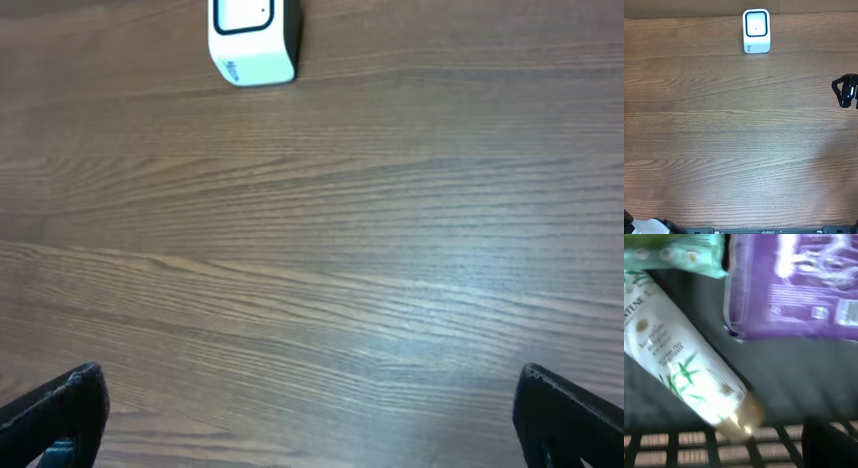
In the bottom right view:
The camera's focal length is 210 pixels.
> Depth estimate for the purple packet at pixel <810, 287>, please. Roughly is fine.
The purple packet at pixel <810, 287> has a depth from the camera of 165 millimeters.
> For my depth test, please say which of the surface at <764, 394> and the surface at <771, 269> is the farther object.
For the surface at <764, 394> versus the surface at <771, 269>, the deeper object is the surface at <764, 394>.
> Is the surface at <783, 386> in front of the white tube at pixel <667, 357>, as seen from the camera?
No.
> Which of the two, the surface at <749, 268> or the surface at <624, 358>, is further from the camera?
Between the surface at <624, 358> and the surface at <749, 268>, the one that lies farther from the camera is the surface at <624, 358>.
